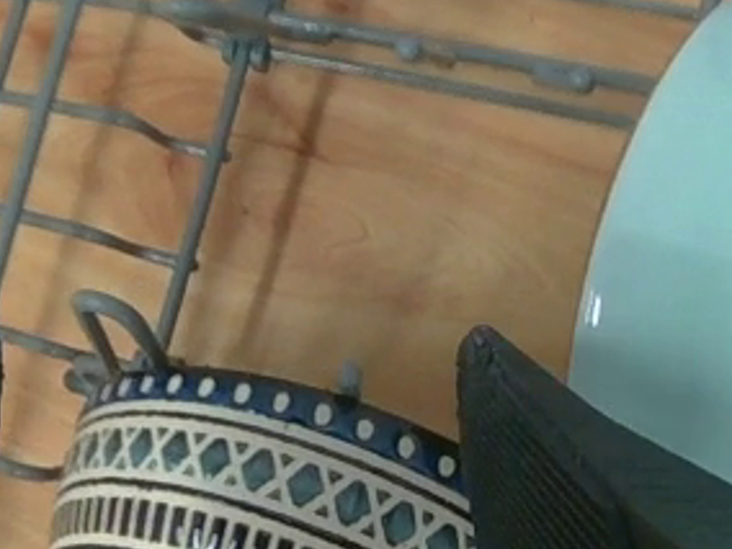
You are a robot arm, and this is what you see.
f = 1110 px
How far is the point at column 387, row 47 from me, looking through this camera?
[A] 7.6 inches [B] 12.5 inches
[B]
What distance separates the point at column 478, row 259 from the camera?
[A] 12.0 inches [B] 18.9 inches
[A]
Is the point at column 55, row 313 out past 5 inches from the camera?
[A] No [B] Yes
[B]
What distance separates the point at column 199, row 148 from the camera?
[A] 83.9 inches [B] 12.3 inches [C] 44.2 inches [D] 23.3 inches
[B]
Please tell me whether the point at column 137, row 547 or the point at column 447, row 14 is farther from the camera.
[A] the point at column 447, row 14 [B] the point at column 137, row 547
[A]
How far is the point at column 246, row 217 from where the picture was taken?
[A] 5.8 inches [B] 12.5 inches
[B]
The point at column 478, row 259 to the point at column 55, row 313, how far?
[A] 2.9 inches [B] 4.9 inches [C] 1.0 inches [D] 1.7 inches
[B]
How far is the point at column 137, row 547 located from the point at column 387, row 47?
[A] 7.0 inches [B] 3.5 inches
[A]
